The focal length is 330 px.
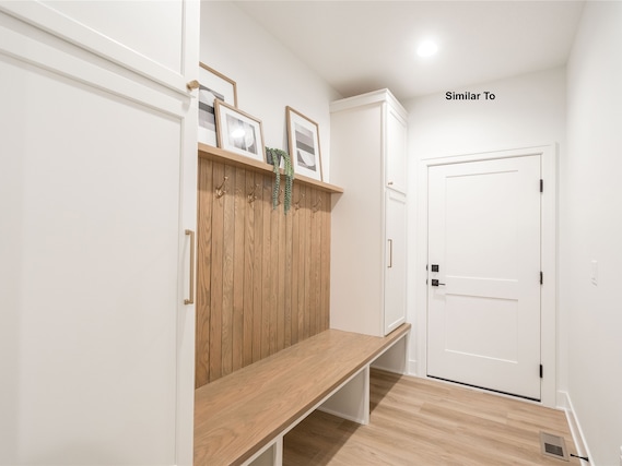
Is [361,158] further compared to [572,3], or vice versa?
[361,158]

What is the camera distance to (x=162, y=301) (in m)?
1.03

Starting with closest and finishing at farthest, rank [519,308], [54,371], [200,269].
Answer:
[54,371] → [200,269] → [519,308]

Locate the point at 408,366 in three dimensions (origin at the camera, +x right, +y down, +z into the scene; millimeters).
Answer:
(954, 1301, 3212)

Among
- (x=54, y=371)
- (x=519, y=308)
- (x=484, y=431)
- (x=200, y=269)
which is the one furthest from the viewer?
(x=519, y=308)

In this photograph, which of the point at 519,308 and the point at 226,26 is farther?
the point at 519,308

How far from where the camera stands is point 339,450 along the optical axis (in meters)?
2.04

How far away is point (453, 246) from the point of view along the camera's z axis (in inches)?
118

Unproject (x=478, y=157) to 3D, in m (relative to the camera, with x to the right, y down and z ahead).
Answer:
(1.49, -0.67, 2.89)

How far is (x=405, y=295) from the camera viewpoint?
10.4ft

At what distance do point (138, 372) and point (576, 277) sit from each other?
8.46 feet

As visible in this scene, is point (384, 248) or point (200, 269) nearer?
point (200, 269)

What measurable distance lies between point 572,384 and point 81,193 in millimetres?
3091

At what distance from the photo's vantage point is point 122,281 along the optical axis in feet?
3.07

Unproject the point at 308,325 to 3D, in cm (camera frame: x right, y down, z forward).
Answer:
(-1, 75, 268)

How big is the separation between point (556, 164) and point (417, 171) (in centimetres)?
113

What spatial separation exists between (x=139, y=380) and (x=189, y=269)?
1.13 ft

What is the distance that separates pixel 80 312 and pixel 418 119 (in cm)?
316

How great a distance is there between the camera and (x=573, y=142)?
2.28m

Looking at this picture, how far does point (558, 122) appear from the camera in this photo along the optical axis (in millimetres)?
2608

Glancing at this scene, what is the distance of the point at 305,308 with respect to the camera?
2.64m

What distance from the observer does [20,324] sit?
0.76 m

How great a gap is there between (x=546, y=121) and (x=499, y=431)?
2.40 metres
